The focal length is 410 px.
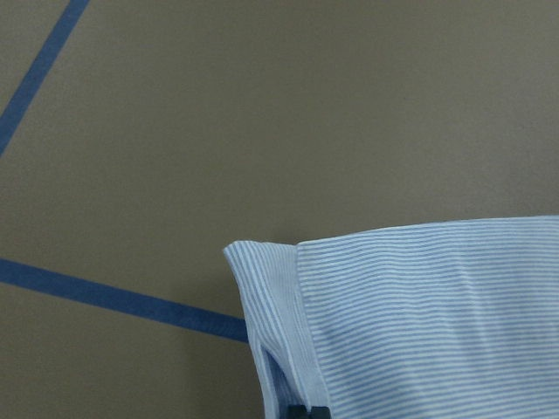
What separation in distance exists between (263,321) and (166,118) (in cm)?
12.4

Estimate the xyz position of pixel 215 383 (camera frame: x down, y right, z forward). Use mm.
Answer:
(76, -28, 179)

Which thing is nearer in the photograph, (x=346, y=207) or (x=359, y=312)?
(x=359, y=312)

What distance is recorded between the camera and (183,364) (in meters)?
0.18

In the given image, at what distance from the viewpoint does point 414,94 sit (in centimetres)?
25.3

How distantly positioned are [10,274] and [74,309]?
0.03 m

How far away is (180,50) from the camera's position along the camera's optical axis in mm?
239

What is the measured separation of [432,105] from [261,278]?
0.528 feet

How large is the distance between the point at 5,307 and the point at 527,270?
0.834 feet

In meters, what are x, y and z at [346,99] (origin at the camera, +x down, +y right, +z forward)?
(-0.068, 0.040, 0.244)

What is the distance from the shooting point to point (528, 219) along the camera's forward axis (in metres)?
0.23

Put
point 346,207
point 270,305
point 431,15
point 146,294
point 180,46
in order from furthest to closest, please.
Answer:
1. point 431,15
2. point 180,46
3. point 346,207
4. point 146,294
5. point 270,305

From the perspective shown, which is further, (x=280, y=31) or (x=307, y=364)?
(x=280, y=31)

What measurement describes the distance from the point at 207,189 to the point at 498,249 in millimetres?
157

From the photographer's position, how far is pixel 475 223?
0.22 metres

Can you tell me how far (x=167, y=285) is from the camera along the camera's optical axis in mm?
191

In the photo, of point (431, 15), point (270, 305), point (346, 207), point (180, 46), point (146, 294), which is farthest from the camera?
point (431, 15)

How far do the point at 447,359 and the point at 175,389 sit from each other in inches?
4.90

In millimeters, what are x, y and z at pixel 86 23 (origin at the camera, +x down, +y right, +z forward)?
(-110, -113, 236)

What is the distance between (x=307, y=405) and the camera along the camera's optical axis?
6.24 inches

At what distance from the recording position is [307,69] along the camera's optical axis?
24.7 cm

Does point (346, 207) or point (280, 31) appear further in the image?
point (280, 31)

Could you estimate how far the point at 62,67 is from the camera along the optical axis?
0.732ft
